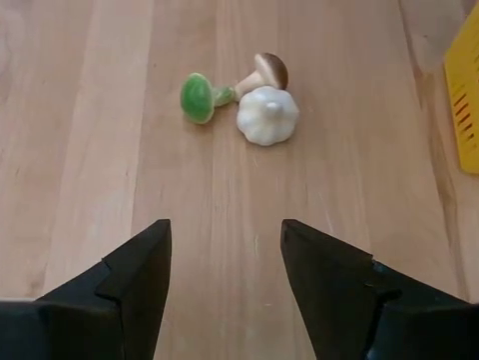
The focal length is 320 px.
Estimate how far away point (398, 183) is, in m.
0.200
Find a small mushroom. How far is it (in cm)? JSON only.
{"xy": [263, 72], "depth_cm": 20.0}
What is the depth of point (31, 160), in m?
0.205
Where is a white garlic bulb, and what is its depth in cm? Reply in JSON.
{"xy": [267, 115], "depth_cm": 18.8}
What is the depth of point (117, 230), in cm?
19.1
